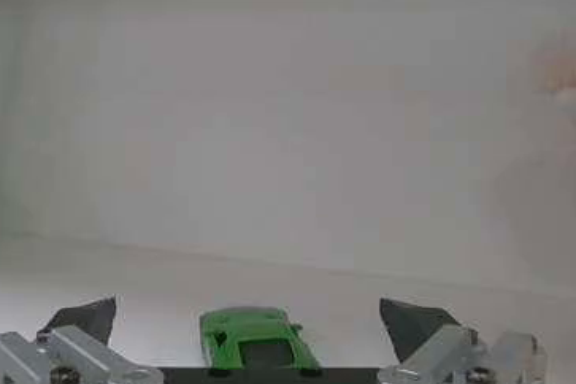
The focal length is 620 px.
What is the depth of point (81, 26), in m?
0.41
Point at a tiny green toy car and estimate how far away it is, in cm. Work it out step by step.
Location: (243, 337)
Edges: (202, 337), (300, 337)
Span in pixels = 300 - 202 = 98 px
Physical span ≈ 3.7 cm
Depth = focal length · physical span / span in pixels = 620 · 3.7 / 98 = 23.4 cm
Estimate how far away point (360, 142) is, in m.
0.34
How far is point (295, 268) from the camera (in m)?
0.37
